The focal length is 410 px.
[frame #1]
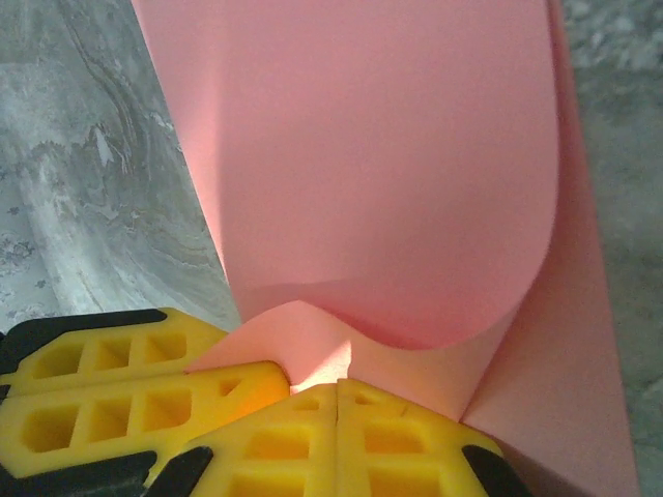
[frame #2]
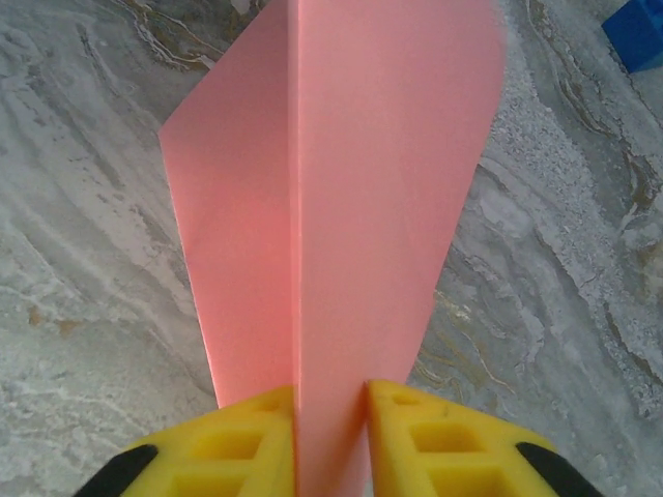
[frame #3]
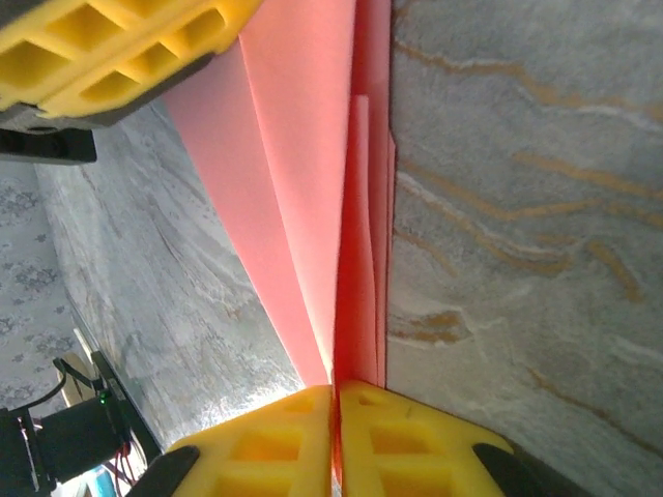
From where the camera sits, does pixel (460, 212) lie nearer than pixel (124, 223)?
yes

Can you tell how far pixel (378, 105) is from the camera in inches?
2.6 inches

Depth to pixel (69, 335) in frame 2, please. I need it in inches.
3.9 inches

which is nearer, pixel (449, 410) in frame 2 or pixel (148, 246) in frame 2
pixel (449, 410) in frame 2

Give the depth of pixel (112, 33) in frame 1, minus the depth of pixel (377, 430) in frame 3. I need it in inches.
2.7 inches

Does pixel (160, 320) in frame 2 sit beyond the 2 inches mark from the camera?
yes

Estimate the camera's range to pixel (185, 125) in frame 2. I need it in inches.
4.8 inches

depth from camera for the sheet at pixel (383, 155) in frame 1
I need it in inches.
2.6 inches

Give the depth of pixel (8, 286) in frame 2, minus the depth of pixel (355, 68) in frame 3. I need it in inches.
1.2 inches

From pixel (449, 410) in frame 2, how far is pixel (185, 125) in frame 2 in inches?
4.2 inches

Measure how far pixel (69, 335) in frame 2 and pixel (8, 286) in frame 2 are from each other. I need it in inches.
0.8 inches

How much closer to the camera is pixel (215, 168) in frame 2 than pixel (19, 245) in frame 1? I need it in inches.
19.0 inches

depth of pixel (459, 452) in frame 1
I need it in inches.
2.4 inches

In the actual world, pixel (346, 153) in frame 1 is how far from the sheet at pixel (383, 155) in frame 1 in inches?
0.3 inches

